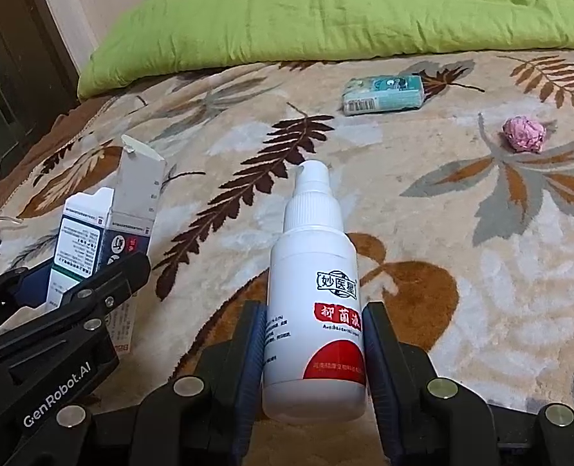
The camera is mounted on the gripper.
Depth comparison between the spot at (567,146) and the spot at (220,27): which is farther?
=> The spot at (220,27).
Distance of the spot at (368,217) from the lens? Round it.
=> 26cm.
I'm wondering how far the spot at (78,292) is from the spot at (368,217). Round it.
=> 18cm.
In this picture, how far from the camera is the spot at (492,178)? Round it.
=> 25cm.
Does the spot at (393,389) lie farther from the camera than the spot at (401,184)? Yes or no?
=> No.
